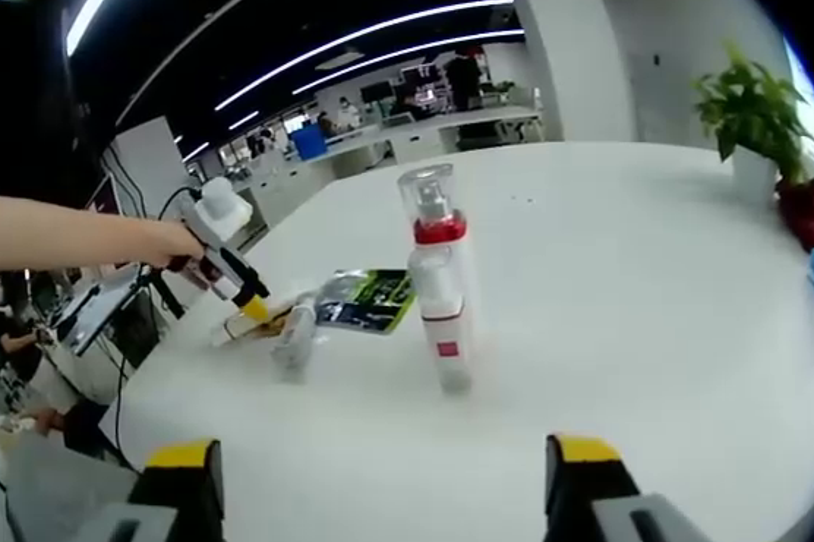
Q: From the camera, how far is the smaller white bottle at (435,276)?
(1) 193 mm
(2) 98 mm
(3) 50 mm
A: (1)
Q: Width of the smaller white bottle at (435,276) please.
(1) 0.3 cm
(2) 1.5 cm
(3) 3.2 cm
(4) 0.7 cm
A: (3)
